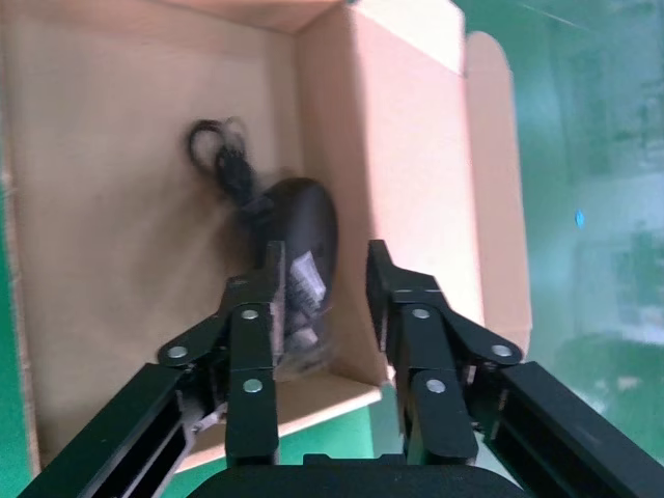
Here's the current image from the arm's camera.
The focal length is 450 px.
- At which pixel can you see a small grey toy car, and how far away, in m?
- small grey toy car not found
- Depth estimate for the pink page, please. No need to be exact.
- no pink page in view
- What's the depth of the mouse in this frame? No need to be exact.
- approx. 0.25 metres
